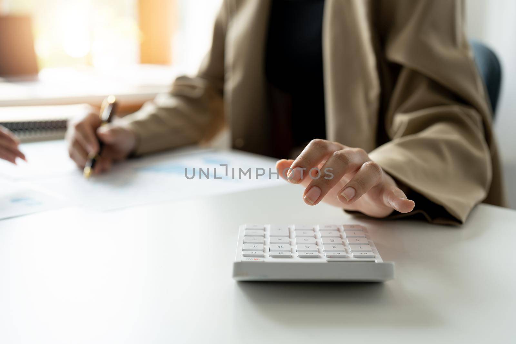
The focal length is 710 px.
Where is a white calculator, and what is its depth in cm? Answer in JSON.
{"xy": [308, 253], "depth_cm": 51.3}
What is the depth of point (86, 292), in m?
0.496
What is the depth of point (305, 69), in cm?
102.2
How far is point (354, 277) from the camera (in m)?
0.496
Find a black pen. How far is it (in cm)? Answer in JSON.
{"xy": [104, 120], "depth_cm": 88.4}
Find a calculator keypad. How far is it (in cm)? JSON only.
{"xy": [307, 243], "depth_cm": 52.9}
